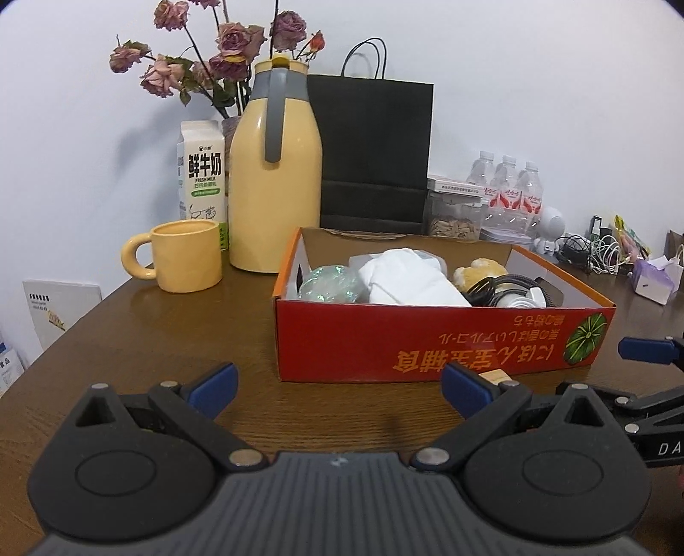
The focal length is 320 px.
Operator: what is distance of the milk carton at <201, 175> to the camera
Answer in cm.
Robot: 47.2
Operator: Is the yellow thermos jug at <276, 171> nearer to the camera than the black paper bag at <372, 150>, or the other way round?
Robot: yellow thermos jug
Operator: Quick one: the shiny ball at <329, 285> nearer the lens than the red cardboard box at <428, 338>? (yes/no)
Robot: no
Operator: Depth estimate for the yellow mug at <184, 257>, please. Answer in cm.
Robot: 35.4
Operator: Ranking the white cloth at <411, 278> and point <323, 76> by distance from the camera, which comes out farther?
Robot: point <323, 76>
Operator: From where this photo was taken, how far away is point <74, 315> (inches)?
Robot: 28.8
